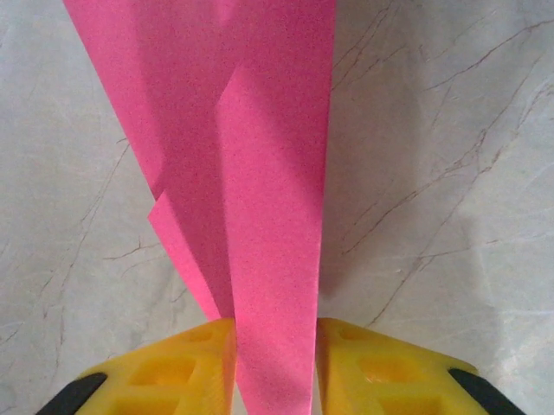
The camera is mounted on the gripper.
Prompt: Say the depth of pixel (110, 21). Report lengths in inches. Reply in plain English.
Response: In this image, the depth of pixel (110, 21) is roughly 4.9 in.

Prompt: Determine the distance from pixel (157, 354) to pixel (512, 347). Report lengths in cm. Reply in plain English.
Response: Going straight from pixel (157, 354) to pixel (512, 347) covers 8.6 cm.

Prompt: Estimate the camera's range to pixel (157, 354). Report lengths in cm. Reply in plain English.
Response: Pixel (157, 354) is at a depth of 7.1 cm.

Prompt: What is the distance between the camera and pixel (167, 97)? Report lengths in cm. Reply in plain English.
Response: In this image, the depth of pixel (167, 97) is roughly 11.4 cm.

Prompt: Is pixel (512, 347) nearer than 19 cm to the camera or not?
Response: Yes

